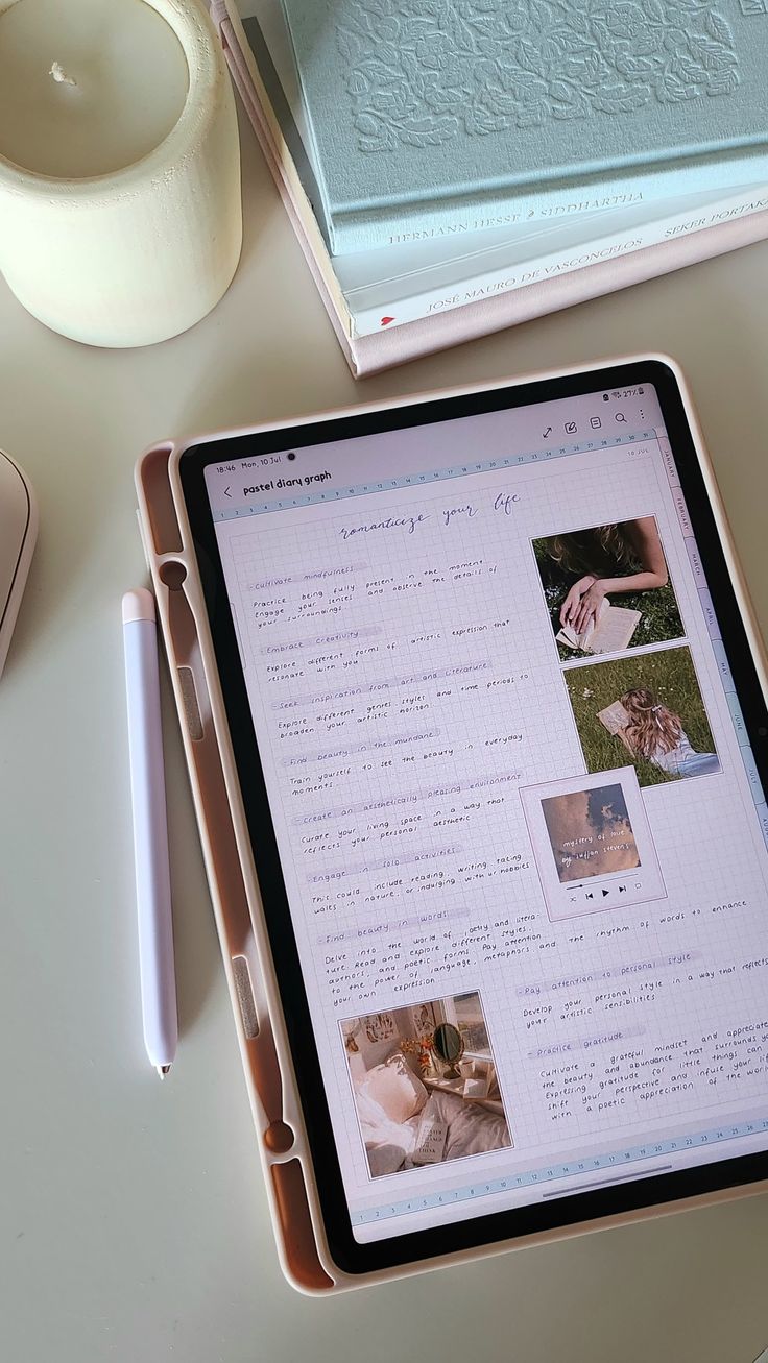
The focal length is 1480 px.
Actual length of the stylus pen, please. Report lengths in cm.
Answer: Approx. 14.4 cm
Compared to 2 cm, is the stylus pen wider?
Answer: No
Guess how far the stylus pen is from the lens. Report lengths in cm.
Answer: Approx. 43.7 cm
